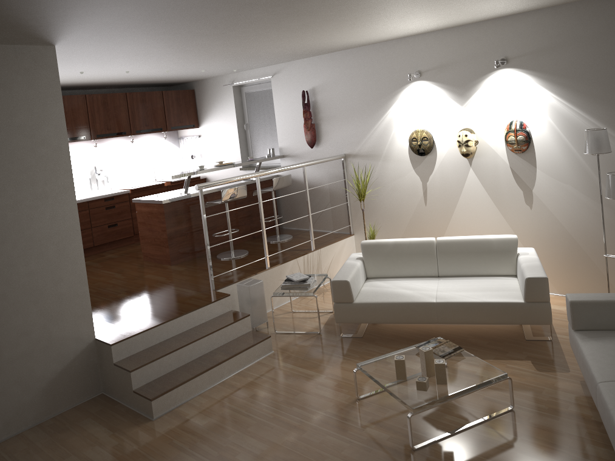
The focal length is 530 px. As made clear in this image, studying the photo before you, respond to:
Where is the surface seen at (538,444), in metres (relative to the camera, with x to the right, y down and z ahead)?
(1.34, 1.22, 3.32)

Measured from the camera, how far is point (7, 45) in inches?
147

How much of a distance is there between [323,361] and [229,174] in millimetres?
4426

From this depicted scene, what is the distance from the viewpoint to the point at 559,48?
478 cm

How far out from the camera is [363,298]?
15.8 ft

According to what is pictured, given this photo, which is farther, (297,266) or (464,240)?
(297,266)

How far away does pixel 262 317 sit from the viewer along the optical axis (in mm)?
5406

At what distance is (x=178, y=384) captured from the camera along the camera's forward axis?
4.20 m

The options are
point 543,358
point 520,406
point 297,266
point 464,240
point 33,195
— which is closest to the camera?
point 520,406

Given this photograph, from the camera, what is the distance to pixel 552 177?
5150 millimetres

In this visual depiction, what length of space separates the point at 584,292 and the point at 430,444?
273 centimetres

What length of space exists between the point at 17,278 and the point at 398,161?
13.4 ft

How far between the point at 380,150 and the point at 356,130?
0.42 metres

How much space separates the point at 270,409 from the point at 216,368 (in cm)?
66

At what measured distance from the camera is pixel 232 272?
5.89m

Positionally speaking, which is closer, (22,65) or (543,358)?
(22,65)

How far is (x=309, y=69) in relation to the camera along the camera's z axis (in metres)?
6.80

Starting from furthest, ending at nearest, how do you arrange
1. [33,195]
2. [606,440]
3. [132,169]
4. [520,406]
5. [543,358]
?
[132,169] → [543,358] → [33,195] → [520,406] → [606,440]

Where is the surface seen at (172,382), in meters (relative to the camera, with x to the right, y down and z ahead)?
(-1.02, 1.13, 4.25)

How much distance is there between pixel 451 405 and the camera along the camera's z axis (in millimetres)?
3801

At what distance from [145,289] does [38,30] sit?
2.98 m

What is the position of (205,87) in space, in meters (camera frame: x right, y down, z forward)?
(-1.64, -2.29, 8.29)

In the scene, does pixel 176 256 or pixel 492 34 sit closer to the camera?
pixel 492 34
